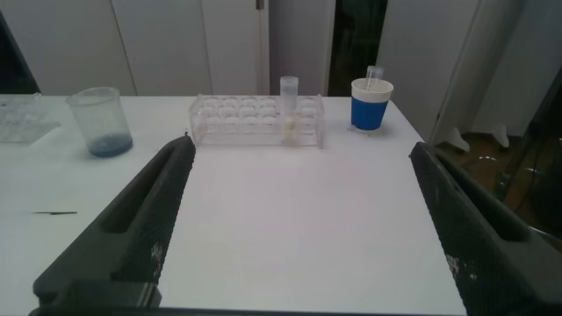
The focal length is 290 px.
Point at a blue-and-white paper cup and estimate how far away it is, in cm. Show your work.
Position in the image: (370, 101)
Edges: (372, 83), (372, 130)
Span in the image = 130 - 83 = 47 px
Actual span ≈ 8.9 cm
Distance from the camera = focal length × actual span / span in the image = 290 × 8.9 / 47 = 54.9 cm
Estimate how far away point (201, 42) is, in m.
1.334
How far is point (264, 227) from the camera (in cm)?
36.6
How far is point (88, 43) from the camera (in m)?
1.306
